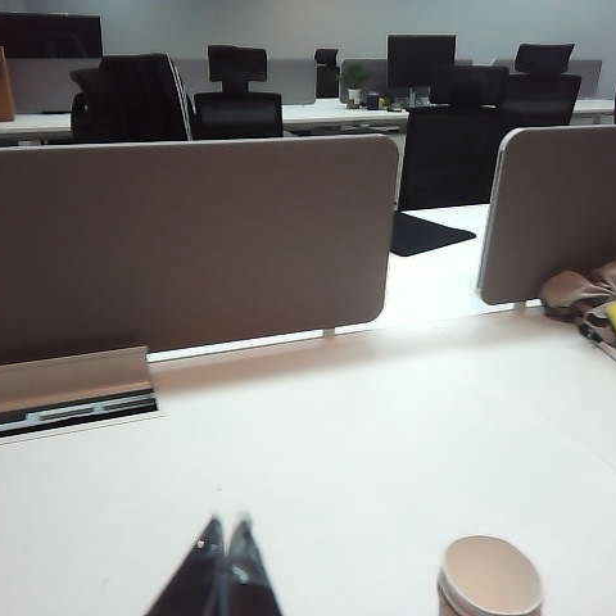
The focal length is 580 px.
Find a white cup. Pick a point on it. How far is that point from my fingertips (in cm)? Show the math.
Where the fingertips would meet: pixel (227, 543), depth ≈ 9.5 cm
White cup: pixel (488, 578), depth ≈ 44.7 cm
Forward = object depth - fingertip depth = 44.7 - 9.5 = 35.2 cm
Right of the fingertips ≈ 16.5 cm
Down from the fingertips ≈ 16.7 cm
Total distance = √(forward² + right² + down²) = √(35.2² + 16.5² + 16.7²) = 42.3 cm
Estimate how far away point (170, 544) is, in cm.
60.4
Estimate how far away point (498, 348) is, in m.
1.008
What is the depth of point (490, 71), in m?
2.475
